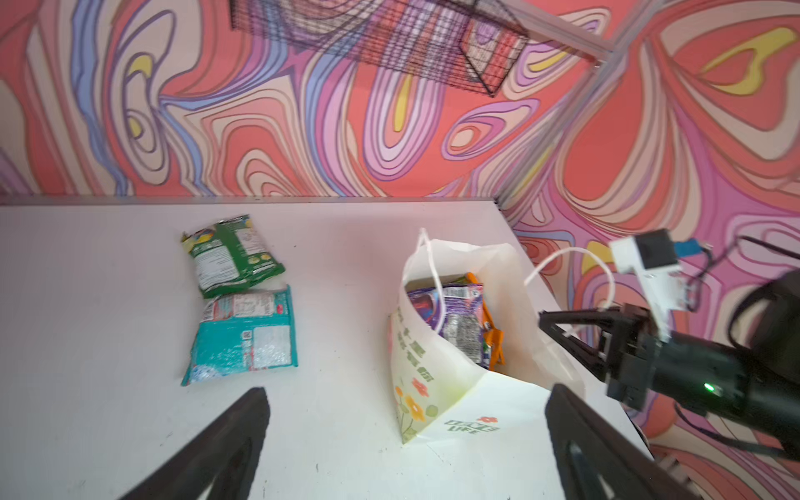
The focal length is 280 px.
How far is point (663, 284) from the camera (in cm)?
25.8
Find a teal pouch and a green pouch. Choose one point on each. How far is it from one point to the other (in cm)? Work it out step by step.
Teal pouch: at (246, 332), depth ≈ 42.9 cm
Green pouch: at (234, 263), depth ≈ 49.4 cm
Offset across the image ≈ 11.1 cm
Depth offset = 49.4 - 42.9 = 6.5 cm
Total distance = √(offset across the image² + depth offset²) = √(11.1² + 6.5²) = 12.9 cm
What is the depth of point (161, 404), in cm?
38.3
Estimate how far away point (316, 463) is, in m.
0.401
